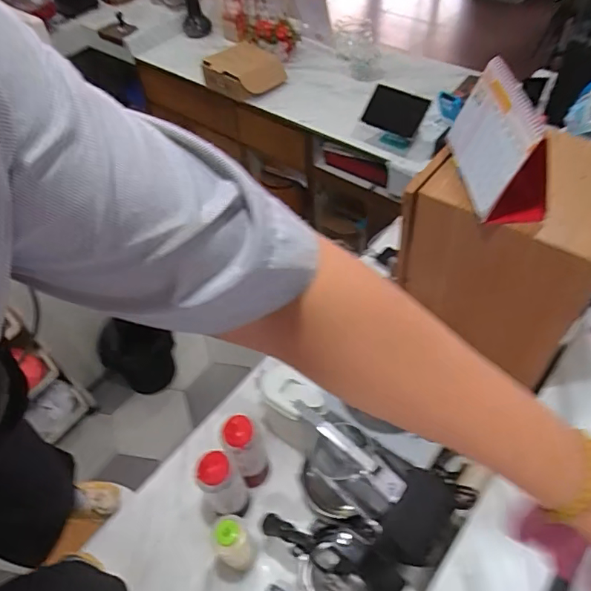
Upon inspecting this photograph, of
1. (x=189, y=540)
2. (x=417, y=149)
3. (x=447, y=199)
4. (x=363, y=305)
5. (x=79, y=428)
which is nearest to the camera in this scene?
(x=363, y=305)

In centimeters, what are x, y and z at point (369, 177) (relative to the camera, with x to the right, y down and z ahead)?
(32.6, -52.3, 215.1)

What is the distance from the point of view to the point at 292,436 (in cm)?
112.3

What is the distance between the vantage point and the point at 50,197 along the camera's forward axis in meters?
0.20

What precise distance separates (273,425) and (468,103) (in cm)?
78.6

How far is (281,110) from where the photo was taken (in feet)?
7.42

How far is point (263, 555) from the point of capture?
38.25 inches

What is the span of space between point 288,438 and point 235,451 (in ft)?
0.80

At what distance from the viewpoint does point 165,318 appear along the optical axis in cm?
25.5

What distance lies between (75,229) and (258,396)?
99.3cm

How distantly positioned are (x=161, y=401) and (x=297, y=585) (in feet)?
4.91

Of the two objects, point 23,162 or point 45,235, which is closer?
point 23,162

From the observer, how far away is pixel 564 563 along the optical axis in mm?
740

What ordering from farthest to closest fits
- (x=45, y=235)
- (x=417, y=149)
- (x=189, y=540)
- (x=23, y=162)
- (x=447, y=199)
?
(x=417, y=149) > (x=189, y=540) > (x=447, y=199) > (x=45, y=235) > (x=23, y=162)

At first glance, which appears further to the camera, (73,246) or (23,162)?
(73,246)

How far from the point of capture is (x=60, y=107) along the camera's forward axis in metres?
0.19

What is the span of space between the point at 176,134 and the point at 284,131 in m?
2.00

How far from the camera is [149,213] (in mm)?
219

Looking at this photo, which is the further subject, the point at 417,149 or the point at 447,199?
the point at 417,149

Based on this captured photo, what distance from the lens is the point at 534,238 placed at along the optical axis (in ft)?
2.45

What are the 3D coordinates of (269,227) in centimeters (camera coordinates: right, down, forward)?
(-1.3, -3.5, 25.3)

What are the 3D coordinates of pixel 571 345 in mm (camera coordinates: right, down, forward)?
(608, 110, 1074)

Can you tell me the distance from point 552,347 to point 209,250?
2.446ft
